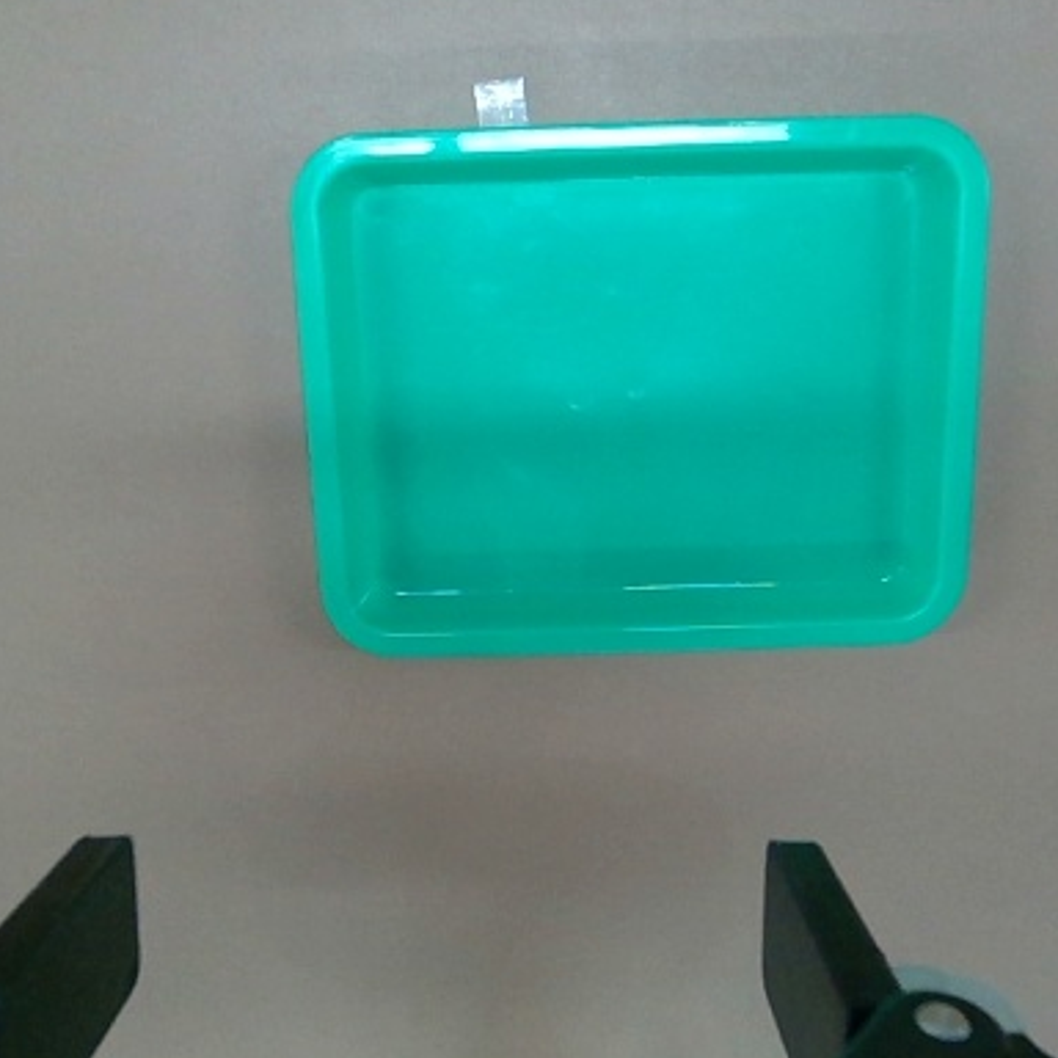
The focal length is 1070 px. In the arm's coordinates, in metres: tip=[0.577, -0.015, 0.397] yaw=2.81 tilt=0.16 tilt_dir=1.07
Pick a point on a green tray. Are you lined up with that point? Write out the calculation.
Green tray: pixel (643, 373)
Where the gripper would land: (521, 391)
Gap right in the image ≈ 0.063 m
Gap up in the image ≈ 0.009 m
Image right, in the arm's axes = (cos(yaw), sin(yaw)) = (cos(2.81), sin(2.81)) = (-0.946, 0.326)
Image up, in the arm's axes = (-sin(yaw), cos(yaw)) = (-0.326, -0.946)
Move = gap right · image right + gap up · image up = 0.063 · (-0.946, 0.326) + 0.009 · (-0.326, -0.946) = (-0.063, 0.012) m
Goal = tip + move = (0.577, -0.015) + (-0.063, 0.012) = (0.514, -0.003) m
Length of the move = √((-0.063)² + 0.012²) = 0.064 m
Lined up (within 0.02 m)? 0.064 ≥ 0.02, so no
